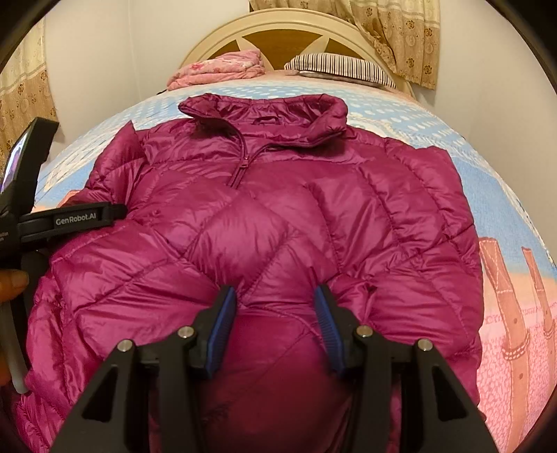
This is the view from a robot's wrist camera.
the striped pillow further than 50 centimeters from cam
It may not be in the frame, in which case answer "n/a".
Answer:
yes
